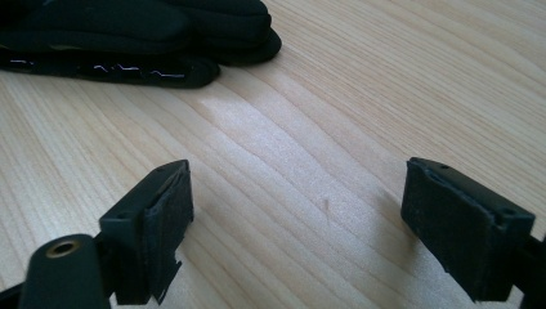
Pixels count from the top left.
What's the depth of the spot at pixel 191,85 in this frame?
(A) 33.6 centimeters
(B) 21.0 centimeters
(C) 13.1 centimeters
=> (C) 13.1 centimeters
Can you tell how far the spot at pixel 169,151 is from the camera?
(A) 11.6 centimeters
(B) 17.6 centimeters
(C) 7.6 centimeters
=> (A) 11.6 centimeters
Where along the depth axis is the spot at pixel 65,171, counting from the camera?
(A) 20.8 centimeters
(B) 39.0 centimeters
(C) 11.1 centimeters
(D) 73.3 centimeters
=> (C) 11.1 centimeters
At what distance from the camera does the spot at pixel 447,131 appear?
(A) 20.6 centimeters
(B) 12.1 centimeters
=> (B) 12.1 centimeters
